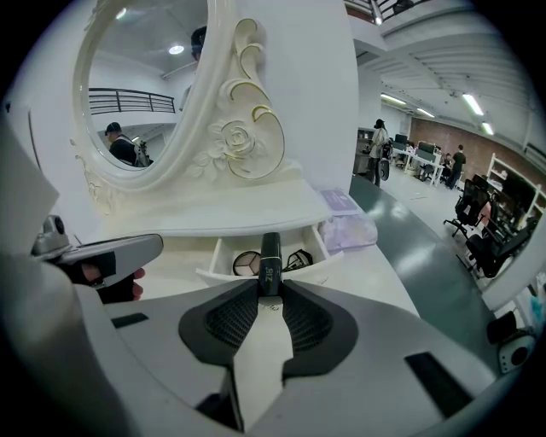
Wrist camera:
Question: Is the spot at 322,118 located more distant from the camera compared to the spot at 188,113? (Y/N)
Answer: Y

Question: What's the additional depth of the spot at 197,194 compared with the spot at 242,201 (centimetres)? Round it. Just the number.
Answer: 4

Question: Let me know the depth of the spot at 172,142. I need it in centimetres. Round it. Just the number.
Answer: 19

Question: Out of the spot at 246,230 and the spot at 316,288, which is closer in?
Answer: spot at 316,288

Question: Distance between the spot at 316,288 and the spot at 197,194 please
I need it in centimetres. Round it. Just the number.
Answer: 29

